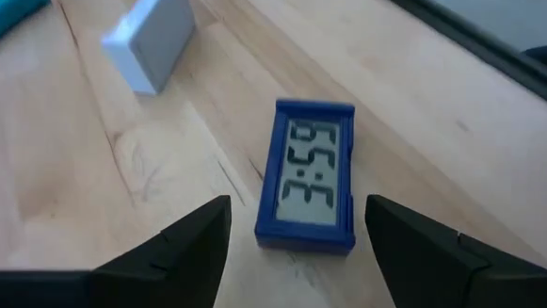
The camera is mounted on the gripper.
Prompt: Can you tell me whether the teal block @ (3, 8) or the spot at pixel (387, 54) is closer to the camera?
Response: Looks like the spot at pixel (387, 54).

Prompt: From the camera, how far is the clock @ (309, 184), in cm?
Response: The clock @ (309, 184) sits about 12 cm away.

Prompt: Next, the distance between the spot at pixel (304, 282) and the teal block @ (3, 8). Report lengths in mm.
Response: The distance is about 248 mm.

